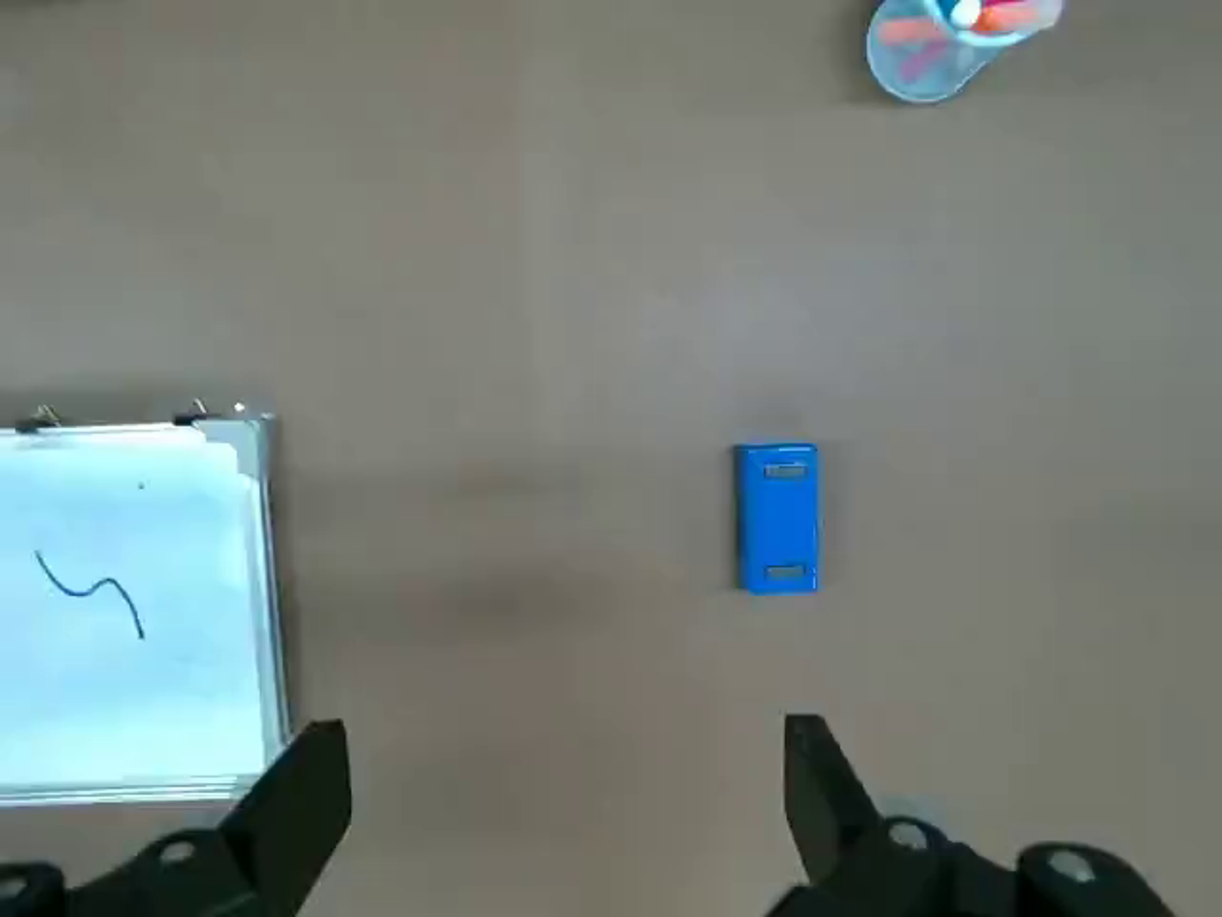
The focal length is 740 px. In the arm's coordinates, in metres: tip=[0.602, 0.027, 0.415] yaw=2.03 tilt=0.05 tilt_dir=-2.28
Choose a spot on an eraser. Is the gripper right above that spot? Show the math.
Eraser: at (776, 518)
Spot straight below the gripper: (613, 495)
Gap right in the picture ≈ 0.115 m
Gap up in the picture ≈ -0.015 m
Picture right, in the arm's axes = (cos(yaw), sin(yaw)) = (cos(2.03), sin(2.03)) = (-0.443, 0.896)
Picture up, in the arm's axes = (-sin(yaw), cos(yaw)) = (-0.896, -0.443)
Move = gap right × picture right + gap up × picture up = 0.115 × (-0.443, 0.896) + (-0.015) × (-0.896, -0.443) = (-0.038, 0.110) m
Target = tip + move = (0.602, 0.027) + (-0.038, 0.110) = (0.564, 0.137) m
Distance to move = √((-0.038)² + 0.110²) = 0.116 m
Lined up (within 0.02 m)? 0.116 ≥ 0.02, so no
